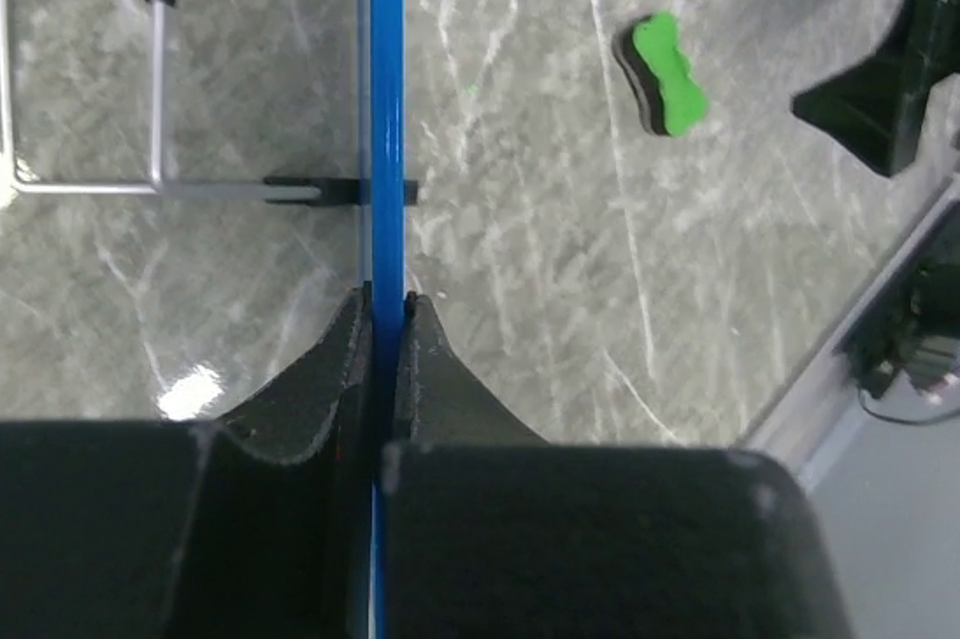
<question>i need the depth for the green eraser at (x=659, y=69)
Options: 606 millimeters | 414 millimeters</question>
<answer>414 millimeters</answer>
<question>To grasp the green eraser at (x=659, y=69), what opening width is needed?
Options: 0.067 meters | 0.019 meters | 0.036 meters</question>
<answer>0.036 meters</answer>
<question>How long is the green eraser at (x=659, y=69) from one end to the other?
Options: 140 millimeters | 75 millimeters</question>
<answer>75 millimeters</answer>
